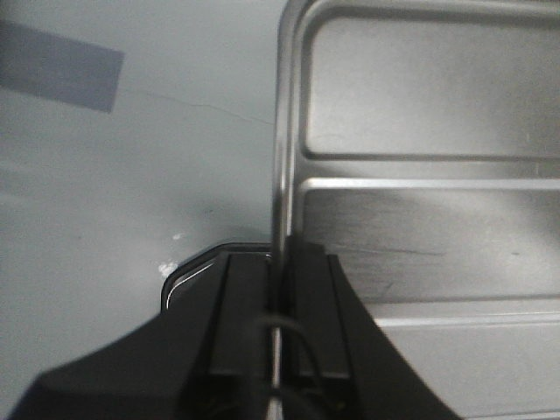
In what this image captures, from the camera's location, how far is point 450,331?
16.1 cm

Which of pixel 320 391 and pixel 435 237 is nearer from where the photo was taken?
pixel 320 391

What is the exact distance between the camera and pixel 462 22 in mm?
135

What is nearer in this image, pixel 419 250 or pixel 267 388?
pixel 267 388

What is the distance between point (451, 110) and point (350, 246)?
0.056 metres

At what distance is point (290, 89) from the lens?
0.126m

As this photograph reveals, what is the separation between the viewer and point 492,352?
16.4 cm

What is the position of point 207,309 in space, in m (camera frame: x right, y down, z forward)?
(-0.012, 0.024, 0.086)

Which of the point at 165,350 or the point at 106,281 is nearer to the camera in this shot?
the point at 165,350

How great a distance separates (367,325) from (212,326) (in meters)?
0.030

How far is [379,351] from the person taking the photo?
0.251 feet

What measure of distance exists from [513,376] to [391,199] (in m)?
0.088

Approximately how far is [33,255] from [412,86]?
37.91 inches

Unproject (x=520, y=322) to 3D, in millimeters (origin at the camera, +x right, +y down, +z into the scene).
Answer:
(94, 50, 164)

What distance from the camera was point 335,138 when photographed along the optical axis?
13.8cm

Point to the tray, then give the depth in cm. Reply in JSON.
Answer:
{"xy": [429, 246], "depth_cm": 15.5}

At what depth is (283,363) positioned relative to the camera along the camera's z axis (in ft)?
0.289

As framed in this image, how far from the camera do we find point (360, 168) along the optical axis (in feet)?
0.462
